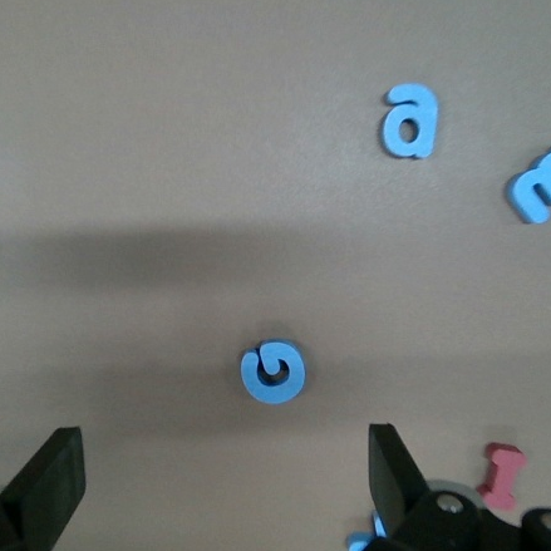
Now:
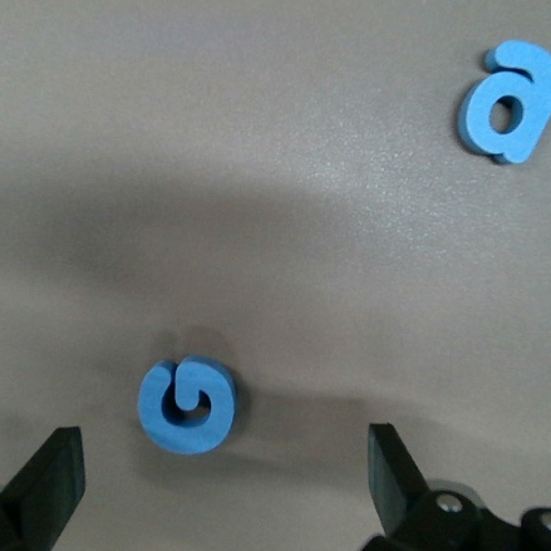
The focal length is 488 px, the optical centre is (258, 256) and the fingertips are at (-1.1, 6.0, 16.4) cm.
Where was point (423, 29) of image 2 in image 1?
[341, 92]
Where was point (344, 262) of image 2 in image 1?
[341, 251]
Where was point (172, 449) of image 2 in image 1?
[267, 401]
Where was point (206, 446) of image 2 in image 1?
[292, 394]
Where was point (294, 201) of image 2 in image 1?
[296, 222]
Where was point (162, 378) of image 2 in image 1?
[253, 358]
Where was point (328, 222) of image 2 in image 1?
[323, 229]
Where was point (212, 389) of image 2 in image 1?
[286, 357]
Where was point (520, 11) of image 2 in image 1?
[397, 64]
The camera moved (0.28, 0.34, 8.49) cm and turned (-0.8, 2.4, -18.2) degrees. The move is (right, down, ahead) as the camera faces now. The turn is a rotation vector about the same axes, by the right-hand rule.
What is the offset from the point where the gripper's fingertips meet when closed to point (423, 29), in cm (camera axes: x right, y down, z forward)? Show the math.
Match in image 1: (341, 92)
Lens distortion: small
Corrected for the turn = (341, 92) rotated by (0.8, -2.4, 18.2) degrees = (369, 117)
Shift in y = 117 - 29 = 88 px
Pixels from centre = 117 - 256 = -139 px
Depth = (focal length * move down - pixels from centre * move ahead) / shift = (488 * 0.34 - (-139) * 8.49) / 88 = (165.92 - (-1180.11)) / 88 = 1346.03 / 88 = 15.3 cm
Right of the camera = (x - centre x) * depth / focal length = (423 - 258) * 15.3 / 488 = 5.2 cm
Down from the camera = (y - centre y) * depth / focal length = (29 - 256) * 15.3 / 488 = -7.1 cm
Offset = (right, down, depth) - fingertips = (5.2, -7.1, 15.3) - (-1.1, 6.0, 16.4) = (6.3, -13.1, -1.1) cm
Would closing now pinch that exact spot? no
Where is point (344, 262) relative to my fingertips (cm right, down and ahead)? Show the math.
Match in image 1: (341, 251)
Lens distortion: small
Corrected for the turn = (341, 251) rotated by (0.8, -2.4, 18.2) degrees = (319, 267)
Shift in x = 319 - 344 = -25 px
Pixels from centre = 319 - 258 = 61 px
Depth = (focal length * move right - pixels from centre * move ahead) / shift = (488 * 0.28 - 61 * 8.49) / (-25) = (136.64 - 517.89) / (-25) = -381.25 / (-25) = 15.2 cm
Right of the camera = (x - centre x) * depth / focal length = (344 - 258) * 15.2 / 488 = 2.7 cm
Down from the camera = (y - centre y) * depth / focal length = (262 - 256) * 15.2 / 488 = 0.2 cm
Offset = (right, down, depth) - fingertips = (2.7, 0.2, 15.2) - (-1.1, 6.0, 16.4) = (3.8, -5.8, -1.2) cm
Would closing now pinch that exact spot? no
